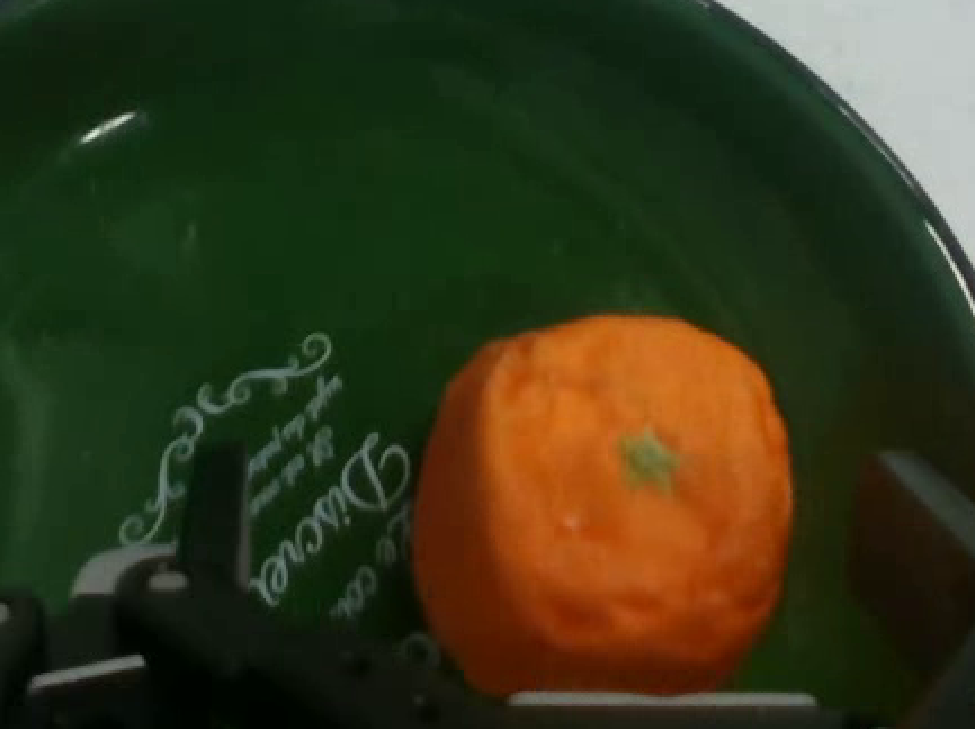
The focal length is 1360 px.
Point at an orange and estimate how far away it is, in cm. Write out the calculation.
Pixel: (604, 500)
Endpoints: (414, 507), (792, 503)
Apparent span = √((792 - 414)² + (507 - 503)²) = 378 px
Physical span ≈ 5.8 cm
Depth = focal length × physical span / apparent span = 1360 × 5.8 / 378 = 20.9 cm
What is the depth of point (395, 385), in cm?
25.2
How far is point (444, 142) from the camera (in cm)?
26.9
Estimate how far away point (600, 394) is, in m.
0.20
